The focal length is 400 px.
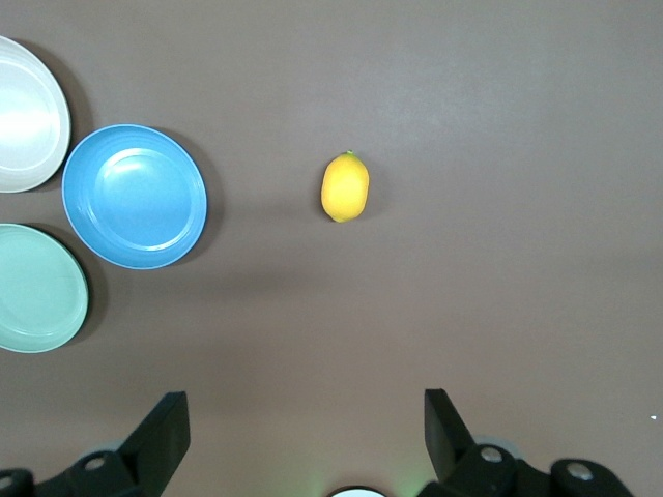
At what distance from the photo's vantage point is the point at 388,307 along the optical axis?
60.0cm

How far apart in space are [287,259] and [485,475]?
19.83 inches

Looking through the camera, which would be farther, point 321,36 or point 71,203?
point 71,203

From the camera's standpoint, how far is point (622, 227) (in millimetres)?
564

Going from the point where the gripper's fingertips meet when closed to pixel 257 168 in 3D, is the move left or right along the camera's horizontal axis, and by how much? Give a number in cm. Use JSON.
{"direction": "left", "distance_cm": 9.6}

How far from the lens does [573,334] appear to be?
0.603 meters

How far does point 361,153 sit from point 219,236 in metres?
0.235

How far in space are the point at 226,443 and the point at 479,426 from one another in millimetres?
414

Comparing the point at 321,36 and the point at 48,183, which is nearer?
the point at 321,36

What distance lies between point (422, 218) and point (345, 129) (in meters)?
0.164

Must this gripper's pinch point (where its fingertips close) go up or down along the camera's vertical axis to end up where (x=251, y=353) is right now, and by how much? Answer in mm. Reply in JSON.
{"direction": "down", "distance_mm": 101}

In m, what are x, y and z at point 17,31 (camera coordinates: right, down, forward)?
(-0.418, -0.289, 0.526)

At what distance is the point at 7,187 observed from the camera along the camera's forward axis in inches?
22.01

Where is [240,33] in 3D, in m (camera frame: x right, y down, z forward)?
(-0.122, -0.283, 0.520)

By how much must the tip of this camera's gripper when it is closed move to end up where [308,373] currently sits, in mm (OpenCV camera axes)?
(-30, 133, 463)

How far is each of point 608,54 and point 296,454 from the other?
73.9 centimetres

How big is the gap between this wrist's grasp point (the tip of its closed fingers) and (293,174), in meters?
0.431

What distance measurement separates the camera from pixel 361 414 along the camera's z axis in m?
0.642

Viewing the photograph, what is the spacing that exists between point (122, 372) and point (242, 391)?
19.5cm

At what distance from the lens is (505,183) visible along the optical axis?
1.820 ft

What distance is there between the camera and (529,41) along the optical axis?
51.3cm

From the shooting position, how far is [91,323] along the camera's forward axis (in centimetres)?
61.8

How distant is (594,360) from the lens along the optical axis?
2.007 feet

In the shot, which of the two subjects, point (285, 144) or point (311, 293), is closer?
point (285, 144)

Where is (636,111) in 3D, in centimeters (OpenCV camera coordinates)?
(40.3, -18.5, 52.9)
